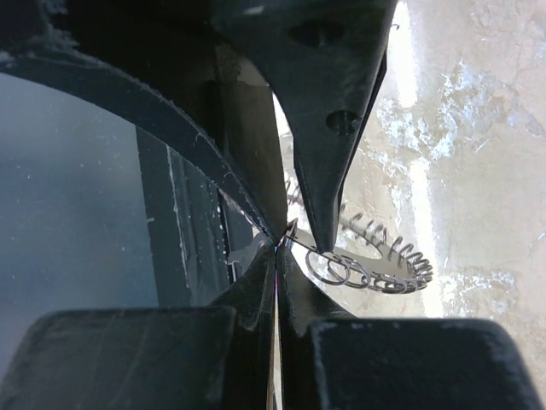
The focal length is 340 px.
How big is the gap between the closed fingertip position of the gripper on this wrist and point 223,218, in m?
0.309

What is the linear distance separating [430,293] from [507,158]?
0.170 meters

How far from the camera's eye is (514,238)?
1.184ft

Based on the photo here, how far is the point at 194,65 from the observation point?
0.231 ft

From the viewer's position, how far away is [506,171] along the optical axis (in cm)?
36.0

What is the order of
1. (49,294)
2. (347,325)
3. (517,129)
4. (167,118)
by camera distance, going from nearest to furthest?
1. (347,325)
2. (167,118)
3. (517,129)
4. (49,294)

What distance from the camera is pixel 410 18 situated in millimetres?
376

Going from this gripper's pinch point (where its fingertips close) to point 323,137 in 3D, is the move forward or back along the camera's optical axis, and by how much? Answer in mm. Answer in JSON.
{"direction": "back", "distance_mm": 64}

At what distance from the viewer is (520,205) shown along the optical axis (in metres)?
0.358

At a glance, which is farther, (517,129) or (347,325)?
(517,129)

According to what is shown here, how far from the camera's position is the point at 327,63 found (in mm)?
61

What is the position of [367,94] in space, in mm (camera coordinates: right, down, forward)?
(19, -25, 72)

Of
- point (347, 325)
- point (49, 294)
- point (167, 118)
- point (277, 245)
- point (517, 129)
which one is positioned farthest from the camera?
point (49, 294)

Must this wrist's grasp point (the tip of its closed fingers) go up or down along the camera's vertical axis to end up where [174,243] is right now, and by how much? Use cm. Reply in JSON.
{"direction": "down", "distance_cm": 2.8}

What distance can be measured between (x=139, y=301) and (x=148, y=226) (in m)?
0.111

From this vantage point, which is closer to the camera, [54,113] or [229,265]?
[229,265]

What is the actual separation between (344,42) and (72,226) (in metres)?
0.557

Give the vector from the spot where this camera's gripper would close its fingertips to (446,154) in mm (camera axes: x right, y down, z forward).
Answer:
(189, -81, 225)

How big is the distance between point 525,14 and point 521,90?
0.078 meters

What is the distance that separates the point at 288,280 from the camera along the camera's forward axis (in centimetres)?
9.8

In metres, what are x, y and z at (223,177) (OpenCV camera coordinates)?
(-0.017, -0.010, 0.101)

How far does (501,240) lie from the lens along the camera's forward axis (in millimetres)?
365

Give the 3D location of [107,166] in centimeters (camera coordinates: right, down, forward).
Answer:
(-25.1, -6.3, 48.4)

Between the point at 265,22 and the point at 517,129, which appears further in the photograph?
the point at 517,129

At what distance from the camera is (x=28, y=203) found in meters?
0.526

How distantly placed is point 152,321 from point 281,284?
6.5cm

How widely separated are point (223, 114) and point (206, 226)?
1.247 ft
